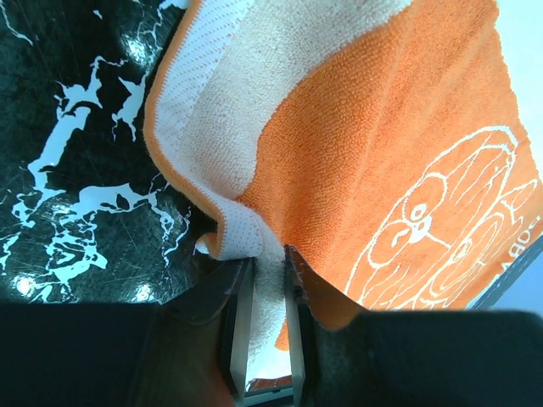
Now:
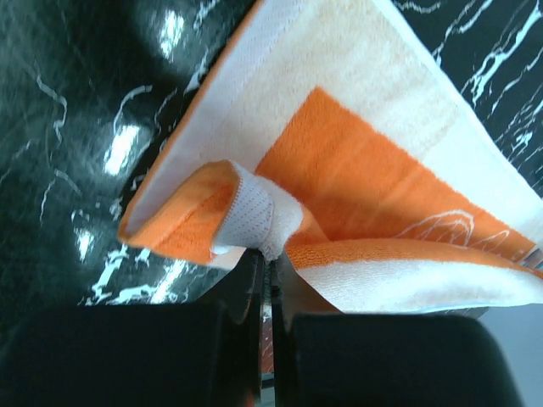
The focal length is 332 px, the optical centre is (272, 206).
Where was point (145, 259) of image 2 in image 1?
[130, 122]
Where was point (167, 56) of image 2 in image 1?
out of view
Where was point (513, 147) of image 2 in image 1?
out of view
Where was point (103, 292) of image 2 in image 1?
[50, 186]
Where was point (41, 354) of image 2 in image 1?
on the gripper
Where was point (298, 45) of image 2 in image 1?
out of view
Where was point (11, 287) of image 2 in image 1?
out of view
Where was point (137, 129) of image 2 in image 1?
out of view
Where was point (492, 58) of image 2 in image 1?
out of view
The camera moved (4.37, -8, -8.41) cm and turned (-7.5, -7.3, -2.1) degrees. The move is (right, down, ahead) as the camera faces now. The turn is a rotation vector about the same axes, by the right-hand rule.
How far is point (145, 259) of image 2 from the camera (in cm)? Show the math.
Same point in image 1: (130, 122)
Lens distortion: small
With the camera's turn undone = (130, 122) rotated by (7.5, 7.3, 2.1) degrees = (177, 74)
Shift in y = 74 - 259 = -185 px
Pixels from centre = 74 - 206 = -132 px
Depth = (focal length × move down - pixels from centre × move ahead) / shift = (332 × (-8) - (-132) × (-8.41)) / (-185) = (-2656 - 1110.12) / (-185) = -3766.12 / (-185) = 20.4 cm
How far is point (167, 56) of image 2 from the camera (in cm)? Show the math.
Same point in image 1: out of view, so can't triangulate
Depth by eye ≈ 13.6 cm
